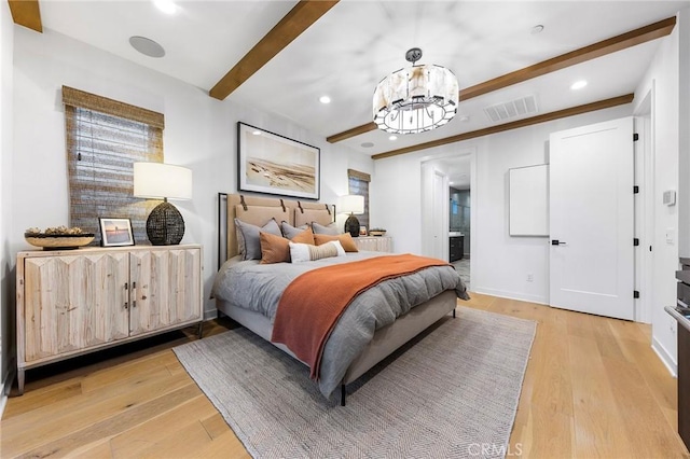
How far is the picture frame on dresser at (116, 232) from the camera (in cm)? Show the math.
Opposite edges: (100, 232), (132, 232)
Physical size ≈ 28.5 cm
Size in the image = 132 − 100 = 32 px
Focal length ≈ 250 px
Distance = focal length × physical size / size in the image = 250 × 28.5 / 32 = 222.7 cm
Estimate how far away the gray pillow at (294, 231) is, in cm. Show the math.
Opposite edges: (281, 223), (306, 228)
Physical size ≈ 33.6 cm
Size in the image = √((306 − 281)² + (228 − 223)²) = 25 px
Distance = focal length × physical size / size in the image = 250 × 33.6 / 25 = 336.0 cm
